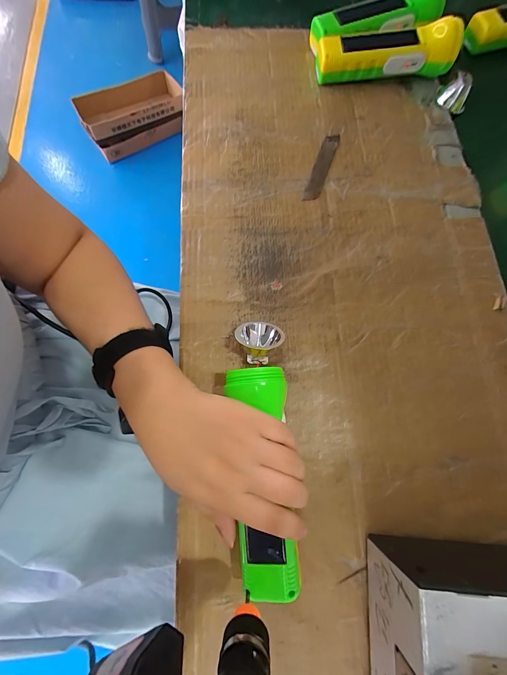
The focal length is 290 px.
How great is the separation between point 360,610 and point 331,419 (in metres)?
0.14

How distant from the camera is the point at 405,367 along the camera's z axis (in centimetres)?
27.8

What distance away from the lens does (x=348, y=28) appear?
1.139ft

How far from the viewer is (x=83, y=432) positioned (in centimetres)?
29.3

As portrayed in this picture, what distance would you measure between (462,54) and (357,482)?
1.926ft

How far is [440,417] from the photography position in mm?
264

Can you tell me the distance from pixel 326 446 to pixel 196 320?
0.17 m

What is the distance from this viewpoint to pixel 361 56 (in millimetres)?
350

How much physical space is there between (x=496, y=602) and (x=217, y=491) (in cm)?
17.1

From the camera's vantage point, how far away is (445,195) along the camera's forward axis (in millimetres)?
329

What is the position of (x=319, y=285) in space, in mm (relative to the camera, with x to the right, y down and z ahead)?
(68, -54, 297)

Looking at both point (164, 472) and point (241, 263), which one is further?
point (241, 263)

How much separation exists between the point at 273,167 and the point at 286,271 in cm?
13.8

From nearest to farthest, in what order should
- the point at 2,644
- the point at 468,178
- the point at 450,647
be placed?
the point at 450,647 → the point at 2,644 → the point at 468,178

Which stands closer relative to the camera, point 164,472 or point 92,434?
point 164,472

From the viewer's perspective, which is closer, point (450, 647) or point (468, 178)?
point (450, 647)

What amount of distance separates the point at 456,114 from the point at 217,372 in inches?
18.08

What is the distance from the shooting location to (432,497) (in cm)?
24.6

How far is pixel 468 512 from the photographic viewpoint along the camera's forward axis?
242 mm

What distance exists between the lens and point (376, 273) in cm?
30.3

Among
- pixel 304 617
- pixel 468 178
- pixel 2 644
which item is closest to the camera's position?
pixel 304 617

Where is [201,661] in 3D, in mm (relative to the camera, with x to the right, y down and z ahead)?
(-40, 245, 216)

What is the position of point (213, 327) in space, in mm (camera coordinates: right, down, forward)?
(-39, -10, 284)
